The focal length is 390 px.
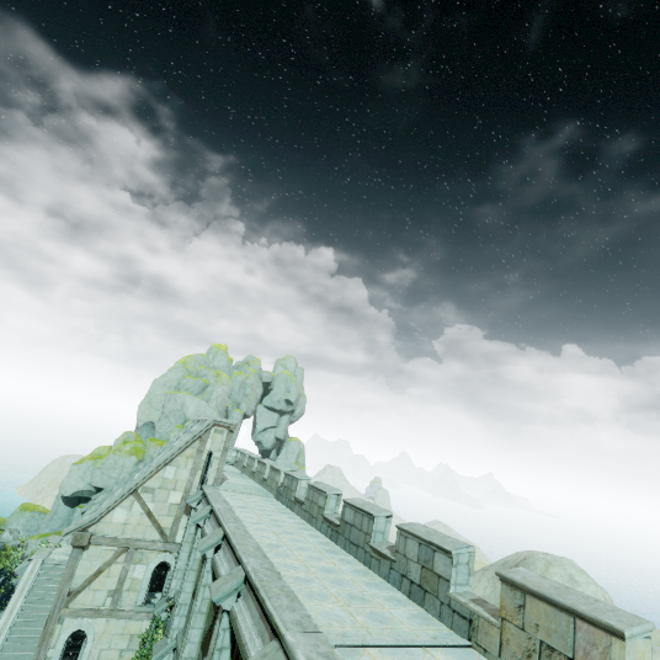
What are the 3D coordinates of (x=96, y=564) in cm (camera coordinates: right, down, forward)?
(-1035, 1058, 1809)

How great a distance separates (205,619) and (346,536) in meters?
4.82

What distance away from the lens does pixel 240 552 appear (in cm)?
1014

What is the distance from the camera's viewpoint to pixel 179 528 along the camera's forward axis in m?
19.5

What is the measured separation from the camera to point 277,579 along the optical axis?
28.5 ft

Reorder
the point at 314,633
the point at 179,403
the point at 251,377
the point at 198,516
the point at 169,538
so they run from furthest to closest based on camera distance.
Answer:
the point at 251,377 → the point at 179,403 → the point at 169,538 → the point at 198,516 → the point at 314,633

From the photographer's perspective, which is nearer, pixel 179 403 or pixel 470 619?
pixel 470 619

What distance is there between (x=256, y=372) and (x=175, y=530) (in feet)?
91.2

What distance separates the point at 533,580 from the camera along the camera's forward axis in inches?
273

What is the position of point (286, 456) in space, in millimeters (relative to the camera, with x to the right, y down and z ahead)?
(-6159, 18532, 56876)

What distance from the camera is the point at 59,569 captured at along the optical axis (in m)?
24.1

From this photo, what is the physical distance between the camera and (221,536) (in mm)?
12669

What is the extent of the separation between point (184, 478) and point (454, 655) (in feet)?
53.1

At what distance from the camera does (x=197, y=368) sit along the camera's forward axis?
3963 cm

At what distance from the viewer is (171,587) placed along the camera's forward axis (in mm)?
18245

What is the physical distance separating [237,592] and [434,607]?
14.7 feet

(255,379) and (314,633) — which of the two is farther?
(255,379)

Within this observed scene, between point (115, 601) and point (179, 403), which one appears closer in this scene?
point (115, 601)

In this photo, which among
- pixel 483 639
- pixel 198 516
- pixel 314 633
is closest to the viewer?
pixel 314 633

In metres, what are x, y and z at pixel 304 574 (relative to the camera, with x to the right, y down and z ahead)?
(-0.60, 6.06, 9.74)

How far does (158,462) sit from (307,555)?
441 inches

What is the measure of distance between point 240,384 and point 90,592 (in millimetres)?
26524

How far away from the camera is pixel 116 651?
1775cm
